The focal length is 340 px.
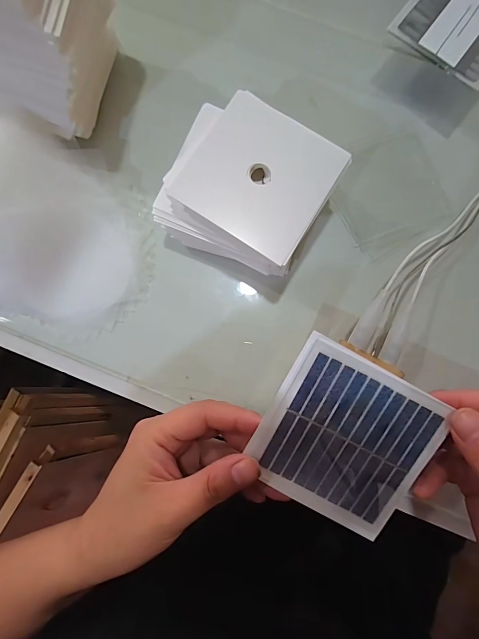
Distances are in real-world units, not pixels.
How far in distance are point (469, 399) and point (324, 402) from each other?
80 millimetres

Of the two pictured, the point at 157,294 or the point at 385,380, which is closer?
the point at 385,380

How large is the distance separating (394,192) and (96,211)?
26.4 centimetres

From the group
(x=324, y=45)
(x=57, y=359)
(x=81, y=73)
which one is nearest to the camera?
(x=81, y=73)

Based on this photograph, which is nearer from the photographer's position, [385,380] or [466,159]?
[385,380]

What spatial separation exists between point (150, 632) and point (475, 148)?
17.54 inches

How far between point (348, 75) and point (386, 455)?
343 mm

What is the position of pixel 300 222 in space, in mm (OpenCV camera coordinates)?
(43, -68, 234)

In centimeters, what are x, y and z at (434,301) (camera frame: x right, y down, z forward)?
(17.6, -1.6, 29.5)

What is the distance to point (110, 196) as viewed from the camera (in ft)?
0.970

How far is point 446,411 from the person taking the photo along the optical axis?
0.601 ft

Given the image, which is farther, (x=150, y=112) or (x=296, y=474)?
(x=150, y=112)

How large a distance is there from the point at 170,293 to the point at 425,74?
1.073 ft

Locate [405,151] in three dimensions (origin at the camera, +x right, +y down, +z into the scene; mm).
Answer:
(157, -158, 309)

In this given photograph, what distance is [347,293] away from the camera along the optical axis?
0.297 m

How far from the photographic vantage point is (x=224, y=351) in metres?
0.295

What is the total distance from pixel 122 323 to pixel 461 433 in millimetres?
259

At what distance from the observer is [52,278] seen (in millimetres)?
289

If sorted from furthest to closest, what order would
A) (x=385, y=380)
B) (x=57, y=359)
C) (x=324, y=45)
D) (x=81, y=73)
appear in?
(x=324, y=45) > (x=57, y=359) > (x=81, y=73) > (x=385, y=380)

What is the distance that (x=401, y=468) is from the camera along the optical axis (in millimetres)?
192

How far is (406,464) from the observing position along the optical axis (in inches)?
7.54

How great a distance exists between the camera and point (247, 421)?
0.666ft

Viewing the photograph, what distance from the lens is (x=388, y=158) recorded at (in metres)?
0.308
